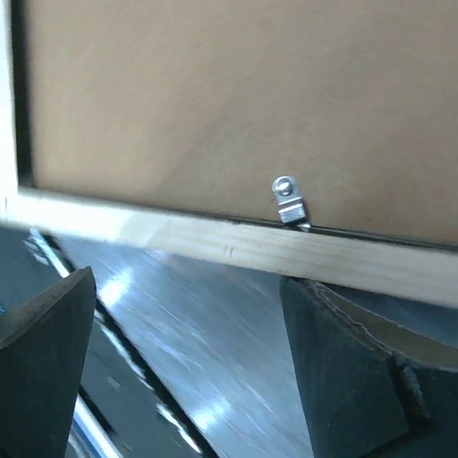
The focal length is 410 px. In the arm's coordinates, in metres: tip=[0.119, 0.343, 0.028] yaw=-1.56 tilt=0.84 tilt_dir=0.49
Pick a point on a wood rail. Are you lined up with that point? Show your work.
Wood rail: at (218, 243)
Where the gripper would land if it went straight down: (210, 264)
Offset right in the picture ≈ 0.009 m
Offset up in the picture ≈ 0.011 m
Picture right, in the arm's axes = (cos(yaw), sin(yaw)) = (cos(-1.56), sin(-1.56)) = (0.011, -1.000)
Picture up, in the arm's axes = (-sin(yaw), cos(yaw)) = (1.000, 0.011)
Move = offset right × picture right + offset up × picture up = 0.009 × (0.011, -1.000) + 0.011 × (1.000, 0.011) = (0.011, -0.009) m
New position = tip + move = (0.119, 0.343) + (0.011, -0.009) = (0.130, 0.334) m
Distance to move = √(0.011² + (-0.009)²) = 0.014 m
Lined up (within 0.02 m)? 0.014 < 0.02, so yes
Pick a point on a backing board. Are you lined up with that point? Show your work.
Backing board: at (315, 95)
Where the gripper would land if it went straight down: (210, 264)
Offset right in the picture ≈ 0.041 m
Offset up in the picture ≈ 0.063 m
Picture right, in the arm's axes = (cos(yaw), sin(yaw)) = (cos(-1.56), sin(-1.56)) = (0.011, -1.000)
Picture up, in the arm's axes = (-sin(yaw), cos(yaw)) = (1.000, 0.011)
Move = offset right × picture right + offset up × picture up = 0.041 × (0.011, -1.000) + 0.063 × (1.000, 0.011) = (0.063, -0.040) m
New position = tip + move = (0.119, 0.343) + (0.063, -0.040) = (0.182, 0.303) m
Distance to move = √(0.063² + (-0.040)²) = 0.075 m
Lined up (within 0.02 m)? 0.075 ≥ 0.02, so no
